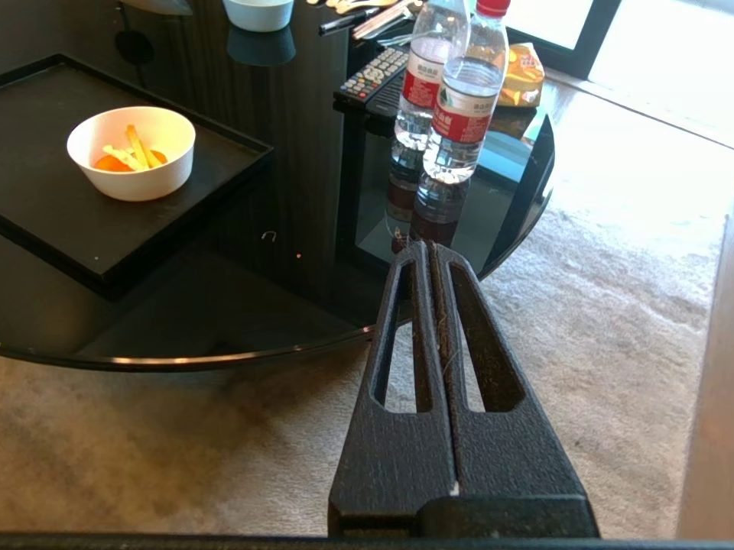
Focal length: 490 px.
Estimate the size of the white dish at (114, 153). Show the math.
Real size ≈ 12.0 cm
Edges: (69, 153), (193, 153)
Size in pixels = 193 - 69 = 124 px
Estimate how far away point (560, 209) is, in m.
1.309
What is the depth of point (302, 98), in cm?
69.1
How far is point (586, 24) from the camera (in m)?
1.710
